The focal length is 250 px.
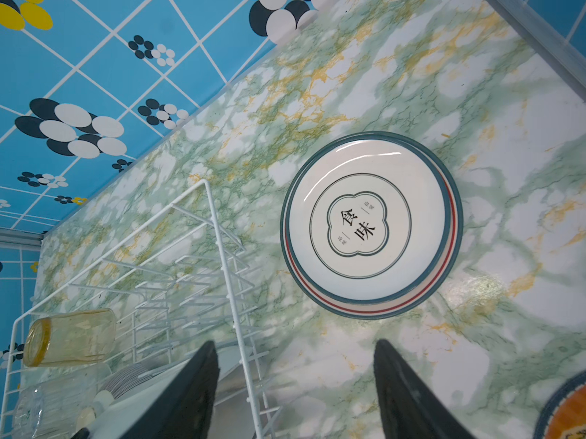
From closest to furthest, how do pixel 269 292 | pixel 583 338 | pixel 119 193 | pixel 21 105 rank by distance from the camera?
pixel 583 338 < pixel 269 292 < pixel 21 105 < pixel 119 193

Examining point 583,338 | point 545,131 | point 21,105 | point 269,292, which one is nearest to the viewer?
point 583,338

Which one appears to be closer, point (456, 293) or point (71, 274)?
point (456, 293)

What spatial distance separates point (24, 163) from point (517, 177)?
0.89 meters

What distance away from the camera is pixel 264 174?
383mm

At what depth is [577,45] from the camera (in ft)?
0.85

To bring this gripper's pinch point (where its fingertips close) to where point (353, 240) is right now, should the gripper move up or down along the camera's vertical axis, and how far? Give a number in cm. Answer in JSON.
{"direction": "up", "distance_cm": 2.5}

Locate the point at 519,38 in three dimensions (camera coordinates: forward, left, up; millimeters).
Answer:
(258, -245, 185)

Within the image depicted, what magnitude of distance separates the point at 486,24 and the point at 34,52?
2.125 ft

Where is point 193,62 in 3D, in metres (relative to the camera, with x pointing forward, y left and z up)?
(0.461, 0.189, 0.281)

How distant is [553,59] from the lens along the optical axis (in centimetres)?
24.0

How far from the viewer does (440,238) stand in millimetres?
232

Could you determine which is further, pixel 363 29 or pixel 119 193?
pixel 119 193

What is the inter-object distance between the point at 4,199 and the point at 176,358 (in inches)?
25.49

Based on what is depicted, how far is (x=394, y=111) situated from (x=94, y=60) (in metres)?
0.50

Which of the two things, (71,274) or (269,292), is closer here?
(269,292)

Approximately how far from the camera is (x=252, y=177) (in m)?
0.40

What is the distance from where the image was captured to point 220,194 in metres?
0.42

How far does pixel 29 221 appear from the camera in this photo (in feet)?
2.35

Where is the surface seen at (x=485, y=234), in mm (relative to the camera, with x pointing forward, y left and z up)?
(236, -186, -13)

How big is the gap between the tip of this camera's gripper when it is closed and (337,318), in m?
0.21

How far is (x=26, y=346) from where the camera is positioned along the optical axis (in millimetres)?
385

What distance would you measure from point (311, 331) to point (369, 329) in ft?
0.22

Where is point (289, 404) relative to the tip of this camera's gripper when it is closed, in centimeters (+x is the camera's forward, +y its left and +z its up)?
(19.4, 0.4, -15.4)

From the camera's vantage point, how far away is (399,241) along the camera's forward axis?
261 mm

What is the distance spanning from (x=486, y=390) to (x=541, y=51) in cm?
31.7

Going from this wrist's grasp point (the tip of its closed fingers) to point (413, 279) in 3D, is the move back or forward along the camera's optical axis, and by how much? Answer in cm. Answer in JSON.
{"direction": "forward", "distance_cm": 14.2}
